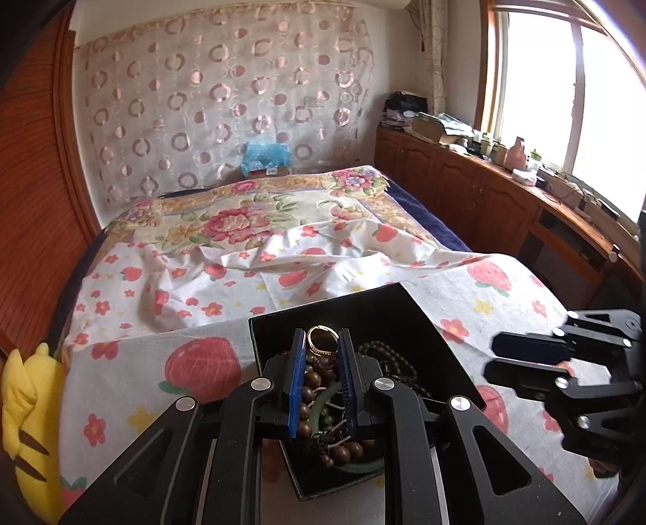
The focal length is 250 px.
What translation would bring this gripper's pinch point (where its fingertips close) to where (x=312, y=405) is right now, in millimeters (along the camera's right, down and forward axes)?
(-7, 53, 21)

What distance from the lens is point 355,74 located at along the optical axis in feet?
4.871

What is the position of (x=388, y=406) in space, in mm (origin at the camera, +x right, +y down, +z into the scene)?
(21, 42, 70)

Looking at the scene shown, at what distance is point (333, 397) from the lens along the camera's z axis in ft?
0.534

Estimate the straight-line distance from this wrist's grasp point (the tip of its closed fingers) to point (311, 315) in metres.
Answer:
0.060

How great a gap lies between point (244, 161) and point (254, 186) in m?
0.741

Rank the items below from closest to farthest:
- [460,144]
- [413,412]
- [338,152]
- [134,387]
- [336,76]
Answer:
[413,412] < [134,387] < [460,144] < [336,76] < [338,152]

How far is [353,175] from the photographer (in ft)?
4.137

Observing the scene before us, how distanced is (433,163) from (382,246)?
1.134 meters

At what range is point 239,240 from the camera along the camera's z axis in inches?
33.00

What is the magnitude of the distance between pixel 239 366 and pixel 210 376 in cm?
2.9

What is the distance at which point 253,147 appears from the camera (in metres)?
1.684

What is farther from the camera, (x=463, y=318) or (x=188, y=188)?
(x=188, y=188)

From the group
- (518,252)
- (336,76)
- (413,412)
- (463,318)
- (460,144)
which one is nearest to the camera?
(413,412)

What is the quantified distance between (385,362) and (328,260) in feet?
1.642

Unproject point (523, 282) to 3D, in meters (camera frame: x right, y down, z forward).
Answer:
(0.318, 0.013, 0.298)

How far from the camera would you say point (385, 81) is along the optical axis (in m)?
1.599

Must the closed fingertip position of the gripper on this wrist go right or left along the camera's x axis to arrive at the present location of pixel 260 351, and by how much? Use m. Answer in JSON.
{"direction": "left", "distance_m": 0.046}

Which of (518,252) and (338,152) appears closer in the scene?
(518,252)

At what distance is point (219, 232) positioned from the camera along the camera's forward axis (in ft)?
2.882

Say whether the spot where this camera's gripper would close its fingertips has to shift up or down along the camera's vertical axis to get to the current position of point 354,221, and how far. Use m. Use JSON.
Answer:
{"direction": "up", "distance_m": 0.223}

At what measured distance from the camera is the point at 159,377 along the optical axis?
0.182 metres

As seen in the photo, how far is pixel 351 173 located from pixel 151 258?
1057 mm

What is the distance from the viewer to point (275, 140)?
1.720 m

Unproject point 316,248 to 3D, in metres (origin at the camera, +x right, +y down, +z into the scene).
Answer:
(-0.021, -0.083, 0.799)

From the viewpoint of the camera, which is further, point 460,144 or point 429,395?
point 460,144

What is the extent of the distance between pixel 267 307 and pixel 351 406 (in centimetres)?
52.6
